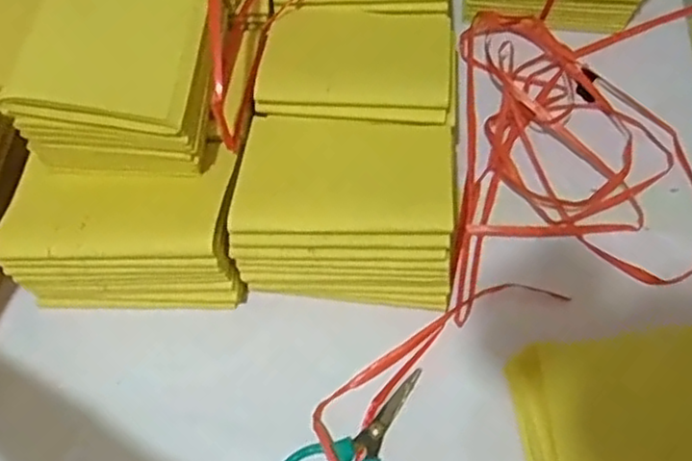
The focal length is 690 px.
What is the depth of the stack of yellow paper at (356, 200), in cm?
54.6
